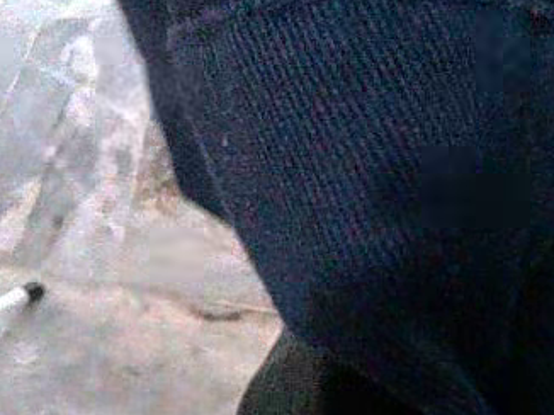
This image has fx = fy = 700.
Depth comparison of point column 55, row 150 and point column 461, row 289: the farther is point column 55, row 150.
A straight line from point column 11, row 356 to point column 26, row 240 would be 23 cm long.
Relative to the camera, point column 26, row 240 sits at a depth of 120 cm.
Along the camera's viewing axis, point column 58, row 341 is 104 cm out.
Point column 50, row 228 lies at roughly 121 cm from the camera.
